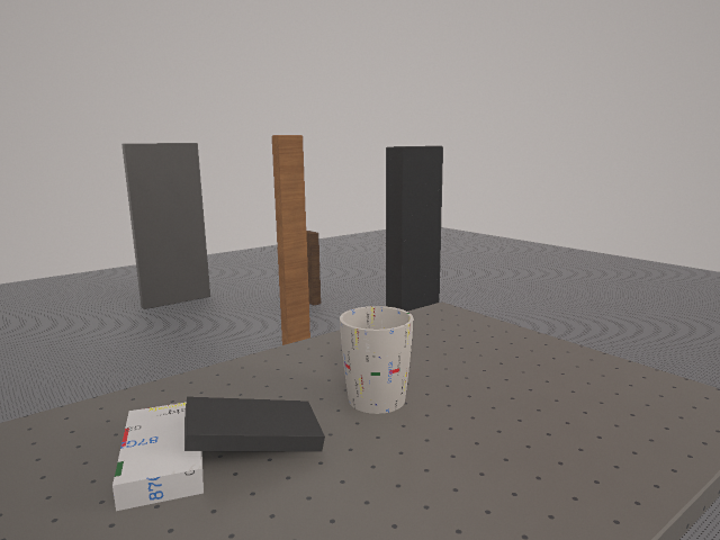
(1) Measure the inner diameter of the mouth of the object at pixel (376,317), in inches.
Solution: 3.0
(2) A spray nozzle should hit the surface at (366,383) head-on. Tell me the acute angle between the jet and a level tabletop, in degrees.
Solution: 6
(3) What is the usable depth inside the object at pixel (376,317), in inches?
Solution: 3.7
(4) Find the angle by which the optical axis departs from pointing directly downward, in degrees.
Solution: 76
